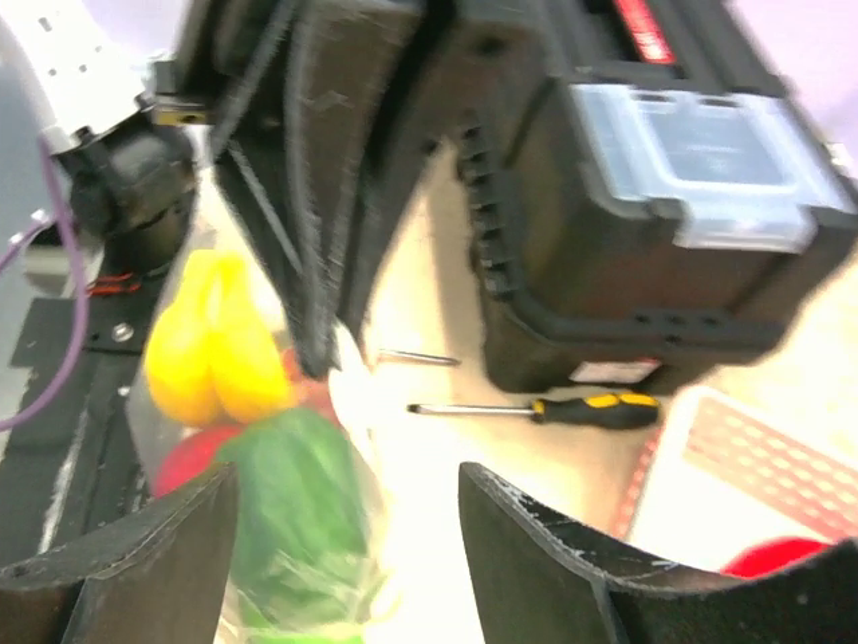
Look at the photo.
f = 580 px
[INFO] the yellow fruit near (176, 356) side-to-side offset from the jaws (cm): 8 left
[INFO] gripper approach offset of the yellow fruit near (176, 356) (cm): 12
